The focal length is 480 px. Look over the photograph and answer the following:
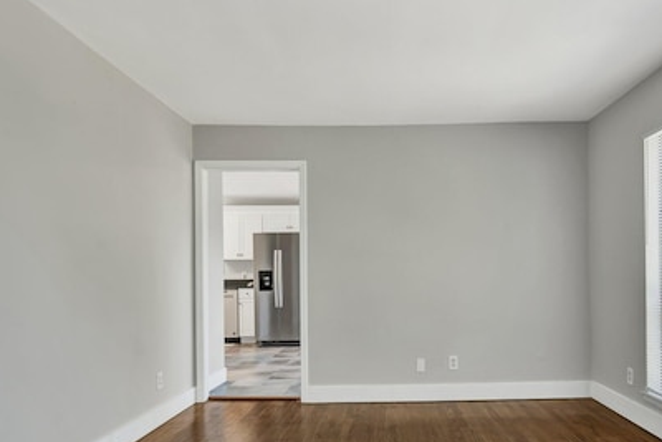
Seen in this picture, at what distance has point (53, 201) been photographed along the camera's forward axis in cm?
279

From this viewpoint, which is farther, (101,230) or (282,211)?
(282,211)

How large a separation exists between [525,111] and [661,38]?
1394 millimetres

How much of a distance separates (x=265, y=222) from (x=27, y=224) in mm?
6457

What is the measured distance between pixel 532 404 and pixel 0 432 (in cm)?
363

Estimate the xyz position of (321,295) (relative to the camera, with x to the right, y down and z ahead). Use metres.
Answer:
(-0.06, 0.69, 4.38)

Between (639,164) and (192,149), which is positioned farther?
(192,149)

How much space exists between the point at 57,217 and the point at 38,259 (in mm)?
261

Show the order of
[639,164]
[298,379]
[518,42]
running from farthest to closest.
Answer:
[298,379], [639,164], [518,42]

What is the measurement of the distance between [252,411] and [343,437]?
1106 mm

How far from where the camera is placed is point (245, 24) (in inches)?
110

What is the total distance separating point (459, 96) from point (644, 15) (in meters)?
1.43

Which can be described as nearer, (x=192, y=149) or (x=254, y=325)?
(x=192, y=149)

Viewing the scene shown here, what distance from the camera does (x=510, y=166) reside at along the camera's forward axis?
4335 millimetres

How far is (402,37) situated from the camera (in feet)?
9.35

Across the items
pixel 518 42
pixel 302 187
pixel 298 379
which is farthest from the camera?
pixel 298 379

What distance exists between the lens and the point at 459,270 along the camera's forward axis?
168 inches

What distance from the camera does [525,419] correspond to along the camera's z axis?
3.48 metres

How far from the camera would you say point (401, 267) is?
4.34m

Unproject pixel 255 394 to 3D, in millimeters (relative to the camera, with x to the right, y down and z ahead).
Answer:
(-709, 1691, 4660)

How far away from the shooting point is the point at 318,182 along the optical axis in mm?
4496

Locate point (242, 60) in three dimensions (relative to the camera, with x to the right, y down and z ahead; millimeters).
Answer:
(-524, -979, 3239)

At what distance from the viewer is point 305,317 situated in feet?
14.3
